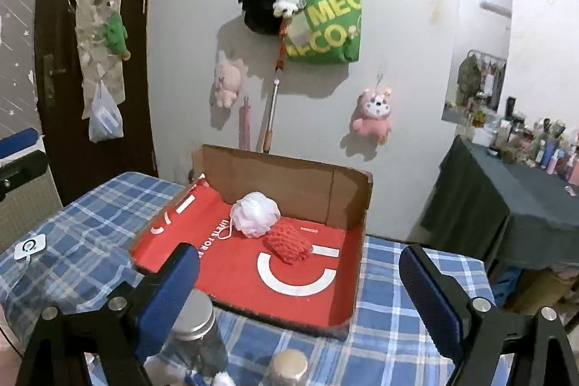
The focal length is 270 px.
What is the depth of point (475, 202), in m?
0.815
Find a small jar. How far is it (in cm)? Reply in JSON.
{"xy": [198, 343], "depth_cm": 21.8}
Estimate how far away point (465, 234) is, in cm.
84.7
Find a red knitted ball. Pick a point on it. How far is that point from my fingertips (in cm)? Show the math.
Where the fingertips would meet: at (299, 247), depth: about 12.9 cm
Red knitted ball: at (283, 240), depth: about 45.2 cm
Forward = object depth - fingertip depth = 45.2 - 12.9 = 32.3 cm
Right of the fingertips: about -2.5 cm
Down from the fingertips: about 7.9 cm
Distance = sqrt(forward^2 + right^2 + down^2) = sqrt(32.3^2 + (-2.5)^2 + 7.9^2) = 33.3 cm
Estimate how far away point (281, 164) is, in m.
0.524
